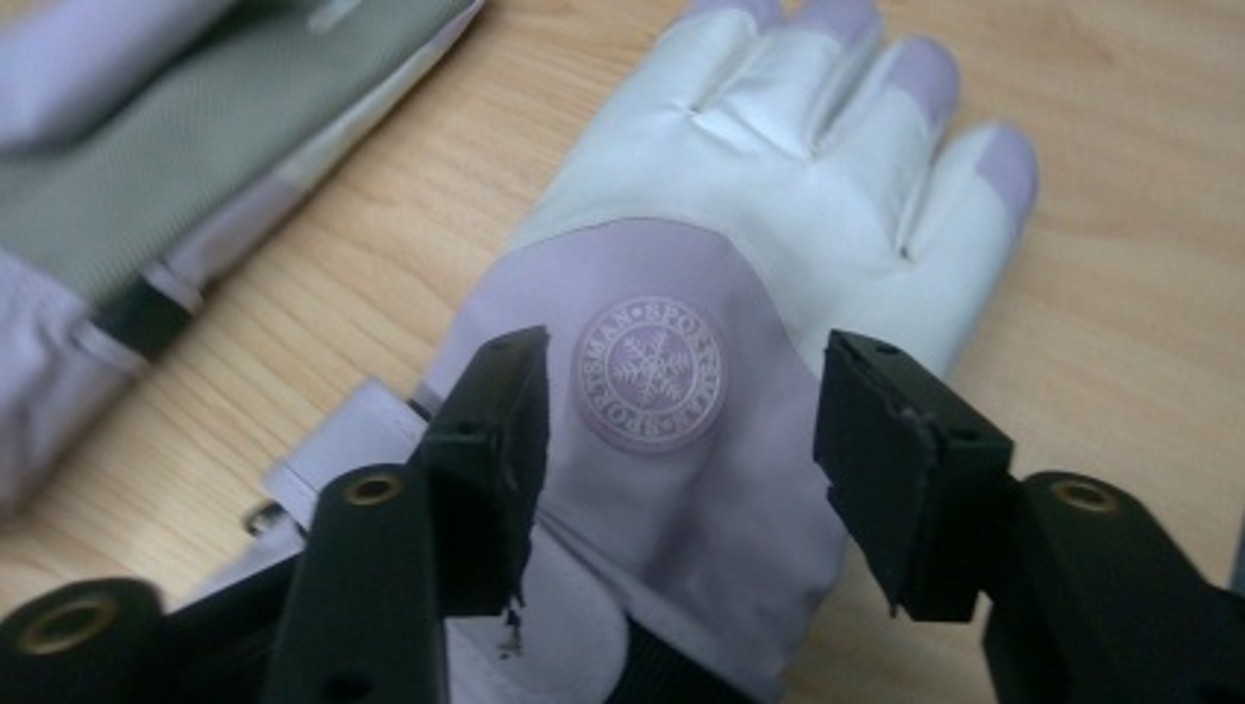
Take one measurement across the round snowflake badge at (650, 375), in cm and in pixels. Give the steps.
Actual size: about 3.0 cm
Edge pixels: (650, 297), (650, 450)
Size in pixels = 450 - 297 = 153 px
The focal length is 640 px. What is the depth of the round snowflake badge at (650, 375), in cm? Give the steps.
Distance from the camera = focal length * actual size / size in pixels = 640 * 3.0 / 153 = 12.5 cm
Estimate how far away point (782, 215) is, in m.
0.140
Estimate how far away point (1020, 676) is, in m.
0.064
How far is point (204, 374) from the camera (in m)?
0.173
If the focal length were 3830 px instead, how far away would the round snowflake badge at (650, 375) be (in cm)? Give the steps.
Distance from the camera = focal length * actual size / size in pixels = 3830 * 3.0 / 153 = 75.1 cm
